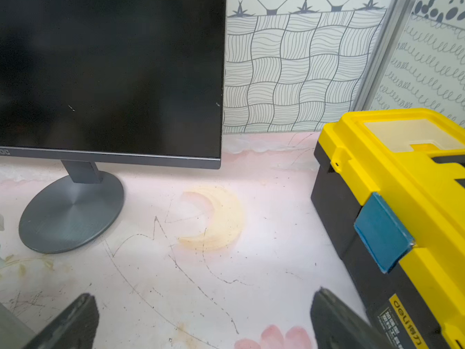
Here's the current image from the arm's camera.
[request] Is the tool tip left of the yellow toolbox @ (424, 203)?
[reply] yep
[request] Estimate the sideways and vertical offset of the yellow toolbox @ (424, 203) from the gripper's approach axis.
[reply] 21.7 cm right, then 4.0 cm down
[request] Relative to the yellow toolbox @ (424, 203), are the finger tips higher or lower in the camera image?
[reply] lower
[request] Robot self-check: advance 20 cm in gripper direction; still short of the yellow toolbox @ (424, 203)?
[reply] nope
